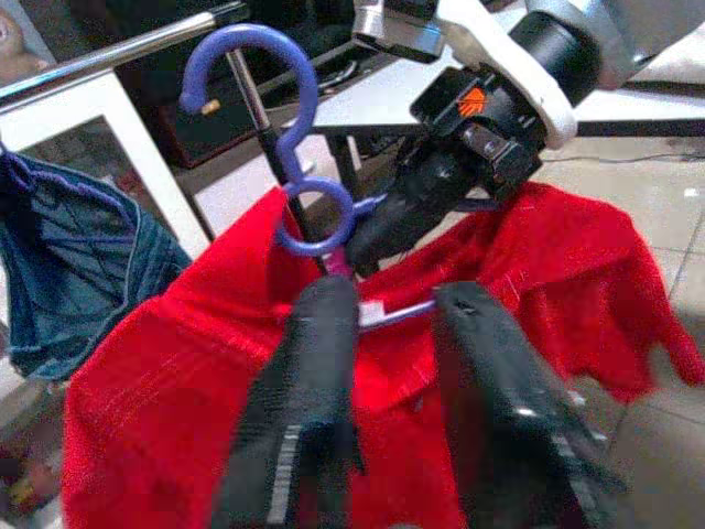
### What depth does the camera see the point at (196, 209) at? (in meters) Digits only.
1.004

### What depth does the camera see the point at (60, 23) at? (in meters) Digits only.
0.988

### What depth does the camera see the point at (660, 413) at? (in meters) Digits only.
0.875

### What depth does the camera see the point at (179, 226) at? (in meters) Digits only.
0.949

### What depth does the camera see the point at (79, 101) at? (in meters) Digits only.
0.802

